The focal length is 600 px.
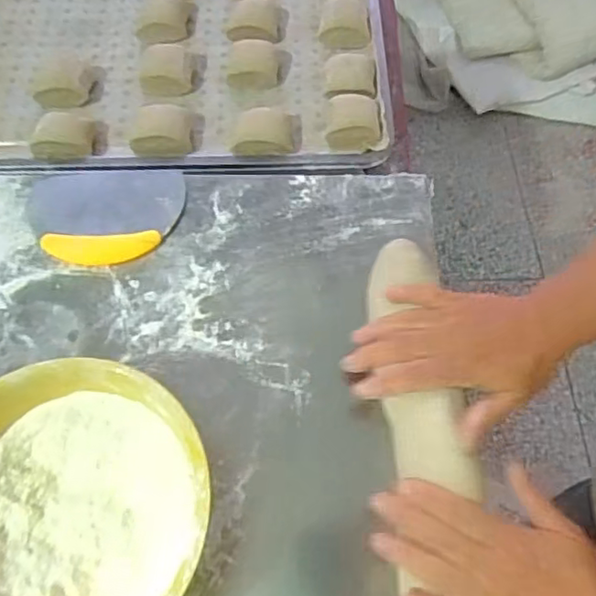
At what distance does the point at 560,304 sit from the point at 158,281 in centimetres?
36.3

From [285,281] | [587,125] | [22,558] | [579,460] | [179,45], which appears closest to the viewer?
[22,558]

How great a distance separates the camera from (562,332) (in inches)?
18.04

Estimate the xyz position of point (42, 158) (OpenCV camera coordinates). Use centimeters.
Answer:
(-29.2, -16.0, 68.8)

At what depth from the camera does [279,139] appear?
688 mm

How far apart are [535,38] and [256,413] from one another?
1516 millimetres

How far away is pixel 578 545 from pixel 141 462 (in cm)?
32.9

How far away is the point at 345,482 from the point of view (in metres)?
0.508

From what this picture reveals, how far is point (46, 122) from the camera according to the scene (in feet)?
2.277

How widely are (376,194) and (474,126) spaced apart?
1118mm

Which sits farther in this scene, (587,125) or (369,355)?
(587,125)

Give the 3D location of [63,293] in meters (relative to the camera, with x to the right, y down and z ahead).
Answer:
(-0.225, -0.005, 0.586)

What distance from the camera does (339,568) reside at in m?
0.489

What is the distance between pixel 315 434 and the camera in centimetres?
52.1

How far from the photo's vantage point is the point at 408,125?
161.7 centimetres

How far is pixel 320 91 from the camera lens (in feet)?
2.448

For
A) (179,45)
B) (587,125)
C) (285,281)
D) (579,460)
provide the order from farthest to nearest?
(587,125) → (579,460) → (179,45) → (285,281)

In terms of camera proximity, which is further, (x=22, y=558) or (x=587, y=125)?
(x=587, y=125)

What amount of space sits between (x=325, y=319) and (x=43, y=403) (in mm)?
247

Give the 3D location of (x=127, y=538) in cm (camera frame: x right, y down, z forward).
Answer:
(-12.7, 17.9, 46.4)

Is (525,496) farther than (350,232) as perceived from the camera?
No

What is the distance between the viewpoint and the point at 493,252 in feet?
4.791

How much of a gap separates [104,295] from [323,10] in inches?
19.56
